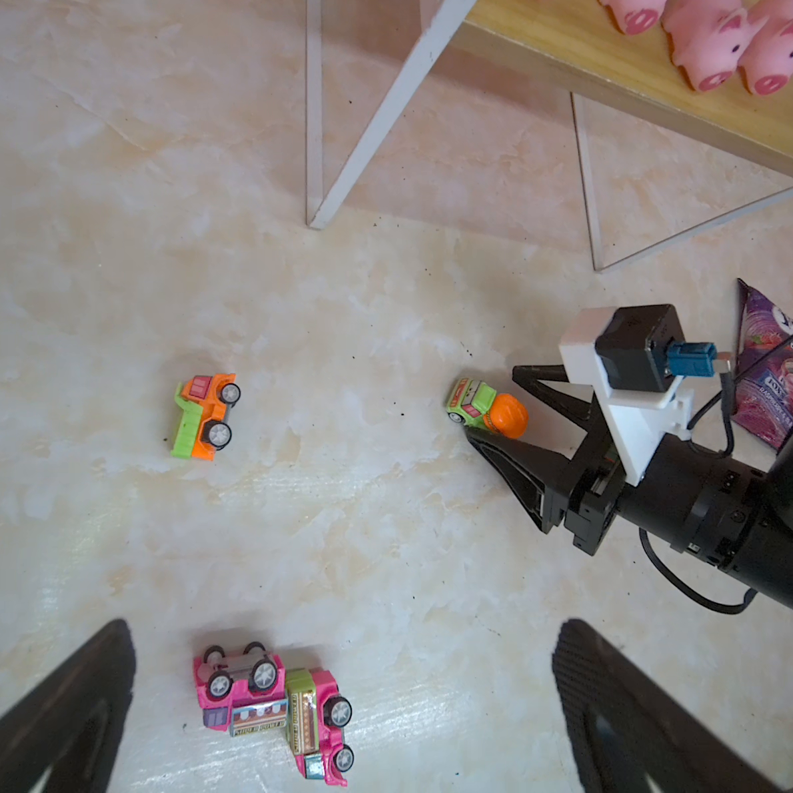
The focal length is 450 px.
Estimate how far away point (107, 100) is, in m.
0.282
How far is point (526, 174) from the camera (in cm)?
41.3
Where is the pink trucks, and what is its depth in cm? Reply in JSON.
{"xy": [271, 700], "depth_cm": 23.5}
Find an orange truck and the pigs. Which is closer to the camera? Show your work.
Orange truck: at (206, 415), depth ≈ 24.6 cm
Pigs: at (701, 35), depth ≈ 21.8 cm
Compare the depths: 21.8 < 24.6
Closer: pigs
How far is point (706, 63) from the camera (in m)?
0.221
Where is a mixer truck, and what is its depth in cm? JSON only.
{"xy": [486, 408], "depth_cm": 31.8}
